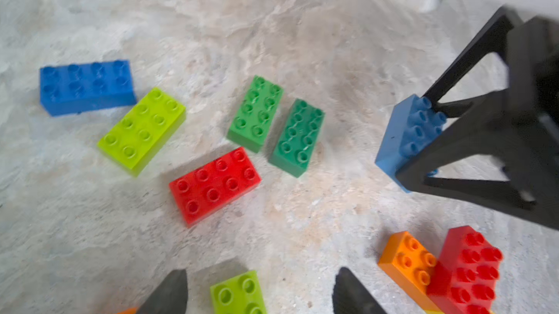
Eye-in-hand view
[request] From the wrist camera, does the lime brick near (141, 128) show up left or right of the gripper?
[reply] left
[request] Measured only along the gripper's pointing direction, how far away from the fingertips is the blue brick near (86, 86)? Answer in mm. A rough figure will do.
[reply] 131 mm
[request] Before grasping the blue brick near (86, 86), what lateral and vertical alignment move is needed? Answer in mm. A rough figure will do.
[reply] left: 136 mm and up: 26 mm
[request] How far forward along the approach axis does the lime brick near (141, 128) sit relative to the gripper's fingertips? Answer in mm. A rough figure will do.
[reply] 113 mm
